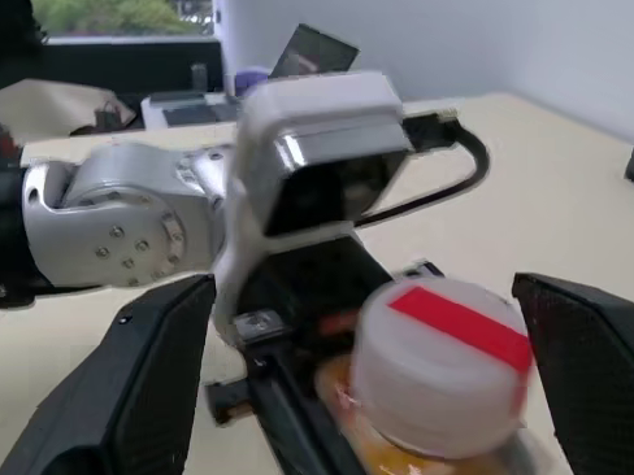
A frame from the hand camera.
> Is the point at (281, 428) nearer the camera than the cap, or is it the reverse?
The cap.
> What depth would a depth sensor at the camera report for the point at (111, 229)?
22.3 cm.
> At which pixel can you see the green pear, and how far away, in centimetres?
This image doesn't seem to have a green pear in it.
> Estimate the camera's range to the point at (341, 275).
17.5 cm.
